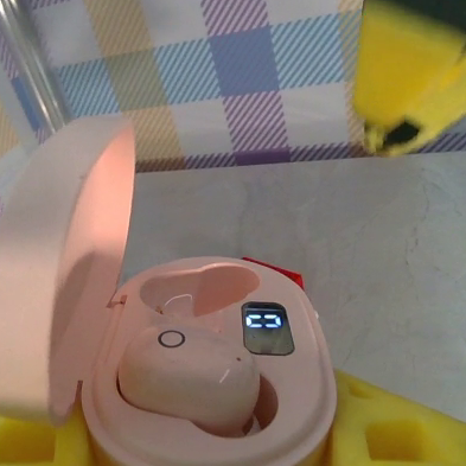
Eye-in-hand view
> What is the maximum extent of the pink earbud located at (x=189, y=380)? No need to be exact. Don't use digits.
two centimetres
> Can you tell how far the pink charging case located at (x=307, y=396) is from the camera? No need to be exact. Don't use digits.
seven centimetres
